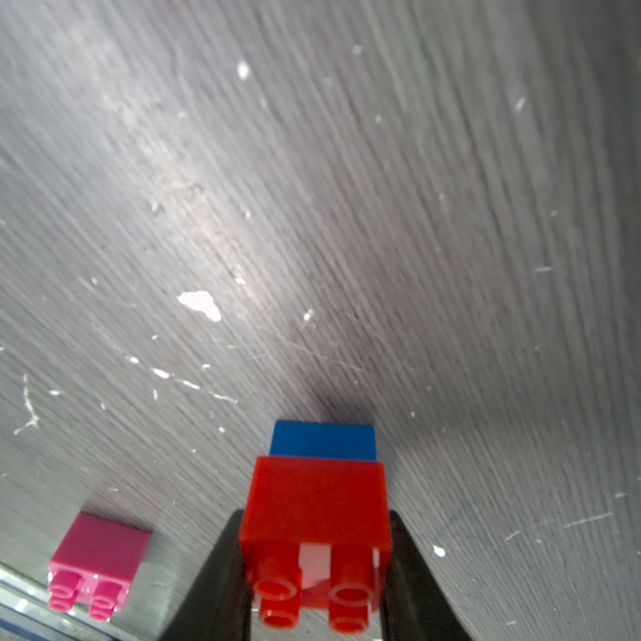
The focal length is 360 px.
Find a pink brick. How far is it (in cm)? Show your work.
Position in the image: (102, 547)
Opposite edges: (55, 552), (132, 583)
Size in the image = sqrt((132 - 55)^2 + (583 - 552)^2) = 83 px
Real size: about 3.2 cm
Distance = focal length * real size / size in the image = 360 * 3.2 / 83 = 13.9 cm
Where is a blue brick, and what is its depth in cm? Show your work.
Position in the image: (322, 442)
Opposite edges: (271, 438), (375, 444)
Size in the image = sqrt((375 - 271)^2 + (444 - 438)^2) = 104 px
Real size: about 3.0 cm
Distance = focal length * real size / size in the image = 360 * 3.0 / 104 = 10.4 cm
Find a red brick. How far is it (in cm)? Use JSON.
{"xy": [316, 517], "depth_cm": 7.9}
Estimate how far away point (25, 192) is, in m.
0.08
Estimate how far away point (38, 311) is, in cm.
9.3
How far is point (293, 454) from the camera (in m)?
0.10
